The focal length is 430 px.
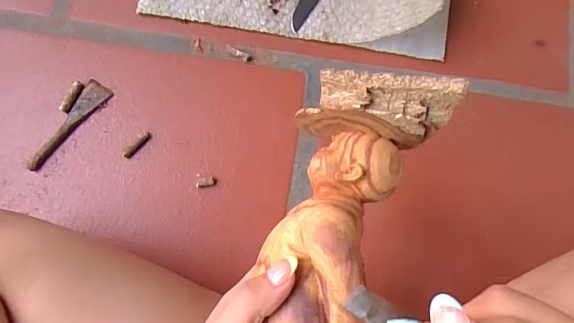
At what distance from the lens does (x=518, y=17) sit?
0.45 meters

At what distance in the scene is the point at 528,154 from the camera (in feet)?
1.31

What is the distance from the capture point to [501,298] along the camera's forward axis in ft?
0.56

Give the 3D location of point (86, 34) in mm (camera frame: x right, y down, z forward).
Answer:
(-208, -131, 448)

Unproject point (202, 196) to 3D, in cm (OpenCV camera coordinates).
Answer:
(-7.8, 3.2, 39.6)

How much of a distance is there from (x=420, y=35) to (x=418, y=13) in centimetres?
3.5

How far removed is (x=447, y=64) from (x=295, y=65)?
0.15 m

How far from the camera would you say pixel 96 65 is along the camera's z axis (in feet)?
1.44

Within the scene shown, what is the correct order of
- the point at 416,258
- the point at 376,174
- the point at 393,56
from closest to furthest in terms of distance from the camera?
the point at 376,174 < the point at 416,258 < the point at 393,56

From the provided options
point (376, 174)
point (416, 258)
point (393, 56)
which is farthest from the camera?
point (393, 56)

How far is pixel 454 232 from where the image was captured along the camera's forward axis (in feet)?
1.24

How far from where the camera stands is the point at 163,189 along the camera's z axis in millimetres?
399

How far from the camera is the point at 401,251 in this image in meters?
0.38

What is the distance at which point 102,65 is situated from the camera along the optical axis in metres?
0.44

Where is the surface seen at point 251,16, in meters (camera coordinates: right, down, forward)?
(-0.036, -0.147, 0.440)

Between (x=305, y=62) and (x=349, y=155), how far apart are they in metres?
0.21

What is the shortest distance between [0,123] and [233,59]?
0.773 ft

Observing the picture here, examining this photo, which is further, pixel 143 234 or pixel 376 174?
pixel 143 234

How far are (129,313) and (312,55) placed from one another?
28.7 centimetres

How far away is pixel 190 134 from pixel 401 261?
0.23 meters

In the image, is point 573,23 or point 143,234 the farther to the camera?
point 573,23

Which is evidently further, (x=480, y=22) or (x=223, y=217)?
(x=480, y=22)

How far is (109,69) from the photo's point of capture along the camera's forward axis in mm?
437
